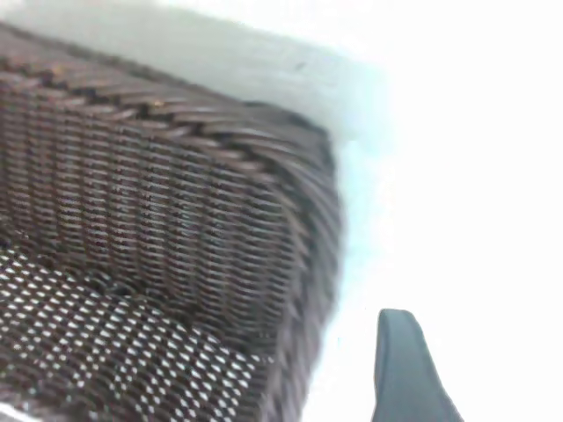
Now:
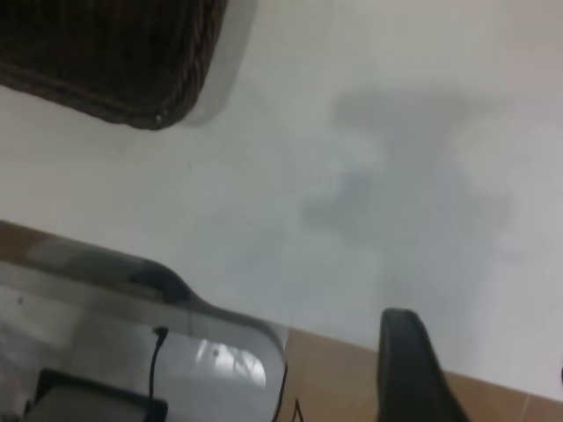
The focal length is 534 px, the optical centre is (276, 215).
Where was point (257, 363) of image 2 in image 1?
out of view
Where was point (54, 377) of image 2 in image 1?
out of view
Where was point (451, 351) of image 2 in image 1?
out of view
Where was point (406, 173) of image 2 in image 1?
out of view
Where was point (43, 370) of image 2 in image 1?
out of view
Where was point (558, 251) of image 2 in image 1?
out of view
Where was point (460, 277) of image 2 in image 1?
out of view
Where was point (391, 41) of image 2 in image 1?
out of view
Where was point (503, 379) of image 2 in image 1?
out of view
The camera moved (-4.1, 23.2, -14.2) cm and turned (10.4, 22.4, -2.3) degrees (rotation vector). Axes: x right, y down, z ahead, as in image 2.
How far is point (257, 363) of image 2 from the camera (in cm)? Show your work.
Match in image 1: out of view, so can't triangulate
Estimated depth ≈ 80.0 cm
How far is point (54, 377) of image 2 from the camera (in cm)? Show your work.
Match in image 1: out of view, so can't triangulate
Estimated depth ≈ 81.5 cm
